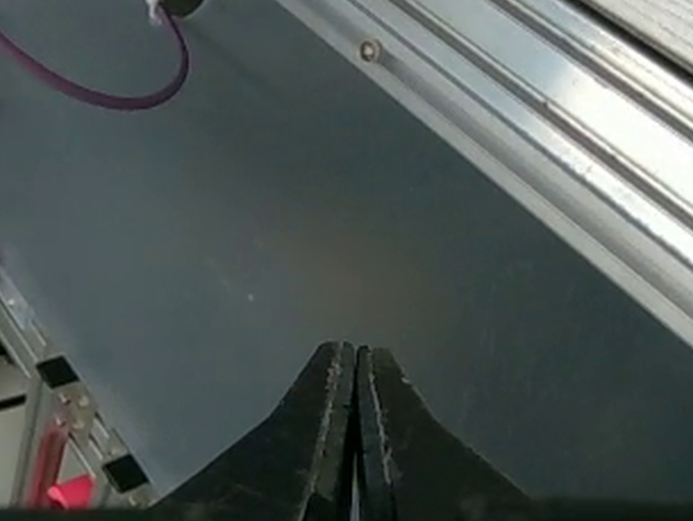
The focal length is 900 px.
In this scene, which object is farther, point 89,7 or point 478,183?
point 89,7

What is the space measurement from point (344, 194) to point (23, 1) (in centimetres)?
39.1

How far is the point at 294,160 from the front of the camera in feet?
1.715

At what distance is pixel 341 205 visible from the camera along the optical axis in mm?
501

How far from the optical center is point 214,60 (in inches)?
21.97

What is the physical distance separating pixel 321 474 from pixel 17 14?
745 millimetres

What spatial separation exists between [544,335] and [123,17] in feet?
1.254

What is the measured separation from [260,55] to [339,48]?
6.8 centimetres

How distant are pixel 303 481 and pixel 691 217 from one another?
305mm

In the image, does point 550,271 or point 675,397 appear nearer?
point 675,397

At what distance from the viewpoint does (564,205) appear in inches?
15.61

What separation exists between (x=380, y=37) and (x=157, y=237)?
0.268 metres

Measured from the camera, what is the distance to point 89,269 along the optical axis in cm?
73.8

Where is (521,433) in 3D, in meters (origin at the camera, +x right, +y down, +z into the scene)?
(0.086, 0.085, 0.442)

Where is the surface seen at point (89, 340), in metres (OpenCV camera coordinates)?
(-0.218, 0.067, 0.765)

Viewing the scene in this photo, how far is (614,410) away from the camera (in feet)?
1.315

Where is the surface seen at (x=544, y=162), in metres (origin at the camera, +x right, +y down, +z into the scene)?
(0.089, -0.044, 0.400)

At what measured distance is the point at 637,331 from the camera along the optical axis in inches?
15.09

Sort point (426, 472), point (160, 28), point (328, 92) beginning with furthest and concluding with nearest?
point (160, 28) → point (328, 92) → point (426, 472)

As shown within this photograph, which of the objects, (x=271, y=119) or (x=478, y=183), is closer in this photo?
(x=478, y=183)

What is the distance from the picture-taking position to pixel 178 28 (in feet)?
1.899

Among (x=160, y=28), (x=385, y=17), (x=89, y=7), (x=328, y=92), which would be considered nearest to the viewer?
(x=385, y=17)

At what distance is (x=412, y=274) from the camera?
473mm
